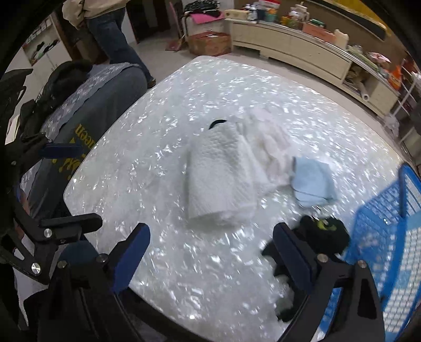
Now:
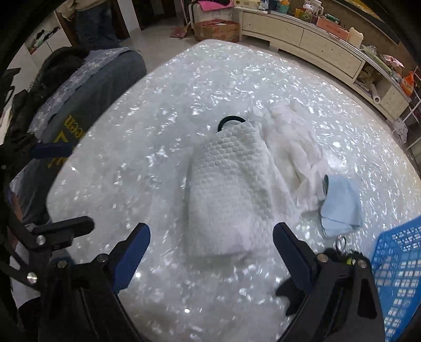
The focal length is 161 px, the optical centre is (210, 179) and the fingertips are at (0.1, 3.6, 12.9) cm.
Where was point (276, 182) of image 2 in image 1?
[252, 164]
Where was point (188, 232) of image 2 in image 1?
[188, 205]
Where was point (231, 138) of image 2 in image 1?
[217, 133]
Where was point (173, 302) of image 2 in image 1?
[176, 266]
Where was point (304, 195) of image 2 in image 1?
[276, 173]
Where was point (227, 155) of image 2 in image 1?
[214, 145]
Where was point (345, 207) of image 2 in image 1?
[318, 184]
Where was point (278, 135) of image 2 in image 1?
[254, 131]
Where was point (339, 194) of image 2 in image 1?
[310, 173]
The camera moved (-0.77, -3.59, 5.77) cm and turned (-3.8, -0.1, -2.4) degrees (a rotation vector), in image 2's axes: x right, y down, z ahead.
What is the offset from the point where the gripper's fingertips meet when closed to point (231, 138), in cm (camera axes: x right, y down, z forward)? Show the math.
In image 1: (217, 133)
Lens distortion: small
With the camera's turn undone = (217, 133) rotated by (3.8, 0.1, 2.4) degrees = (220, 122)
Shift in y = 122 − 138 = -16 px
Pixels from centre = 122 − 179 = -57 px
Depth = (focal length × move down − pixels from centre × move ahead) ÷ shift = (161 × (-3.59) − (-57) × 5.77) ÷ (-16) = (-577.99 − (-328.89)) ÷ (-16) = -249.1 ÷ (-16) = 15.6 cm
Right of the camera = (x − centre x) × depth ÷ focal length = (231 − 210) × 15.6 ÷ 161 = 2.0 cm
Down from the camera = (y − centre y) × depth ÷ focal length = (138 − 179) × 15.6 ÷ 161 = -4.0 cm
From the fingertips = (right, down, depth) − fingertips = (2.0, -4.0, 15.6) − (0.1, 3.6, 12.9) = (1.9, -7.6, 2.7) cm
If I closed now, would that point be between the fingertips? no
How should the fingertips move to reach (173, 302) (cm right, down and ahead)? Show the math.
In image 1: (176, 266)
Lens distortion: too large to triangulate
Depth by eye ≈ 13.3 cm
Right of the camera ≈ -4.1 cm
Down from the camera ≈ 13.4 cm
From the fingertips = (right, down, depth) − fingertips = (-4.1, 13.4, 13.3) − (0.1, 3.6, 12.9) = (-4.2, 9.8, 0.4) cm
If I closed now, would that point be between the fingertips? no
